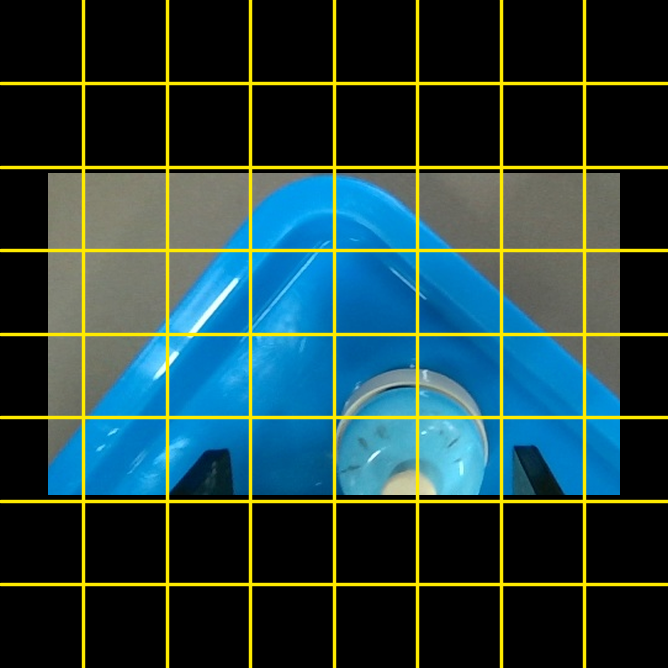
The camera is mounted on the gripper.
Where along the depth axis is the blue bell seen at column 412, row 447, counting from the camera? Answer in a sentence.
The blue bell seen at column 412, row 447 appears at a camera distance of 16.8 cm.
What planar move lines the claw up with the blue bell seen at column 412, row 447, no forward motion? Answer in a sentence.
Relative to where the gripper currently aims, the blue bell seen at column 412, row 447 lies 1.4 cm to the right and 0.1 cm up.
